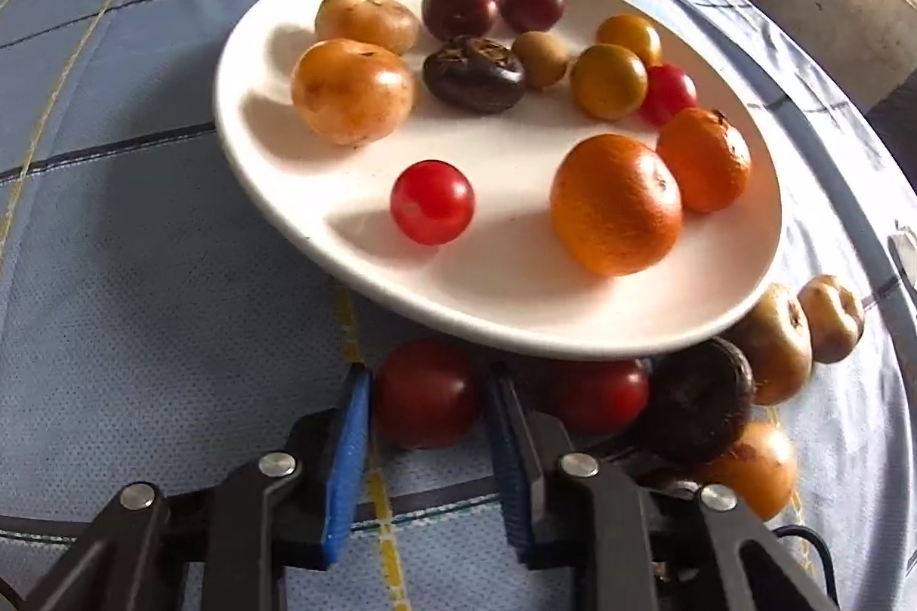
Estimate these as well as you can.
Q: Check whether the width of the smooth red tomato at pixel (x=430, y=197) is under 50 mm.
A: Yes.
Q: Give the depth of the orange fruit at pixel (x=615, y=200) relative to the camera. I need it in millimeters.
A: 129
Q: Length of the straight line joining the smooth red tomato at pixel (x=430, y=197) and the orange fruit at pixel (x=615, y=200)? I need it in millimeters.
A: 55
